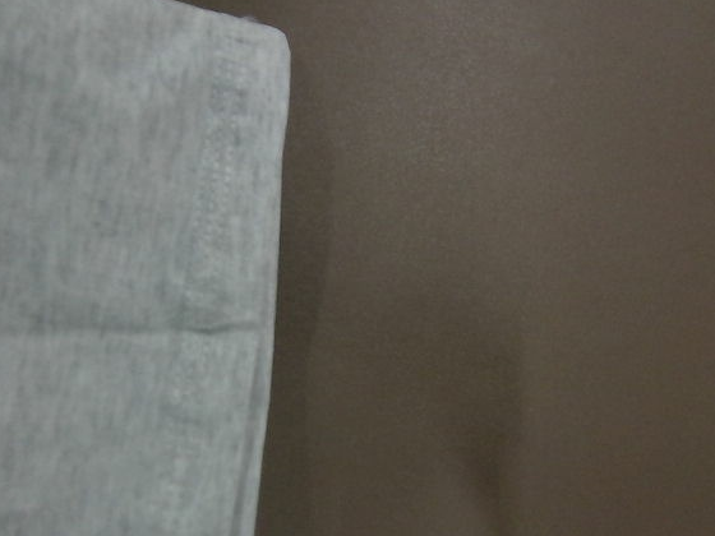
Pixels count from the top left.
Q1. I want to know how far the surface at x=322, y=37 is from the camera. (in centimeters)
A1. Depth: 17.9 centimeters.

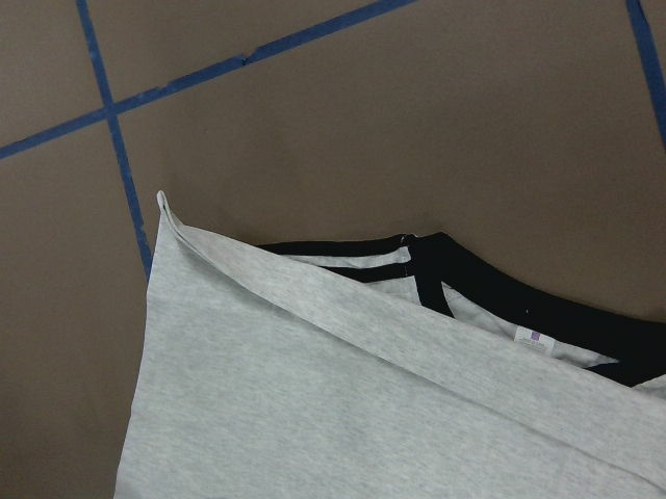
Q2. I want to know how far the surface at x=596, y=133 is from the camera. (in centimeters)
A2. Depth: 31.6 centimeters.

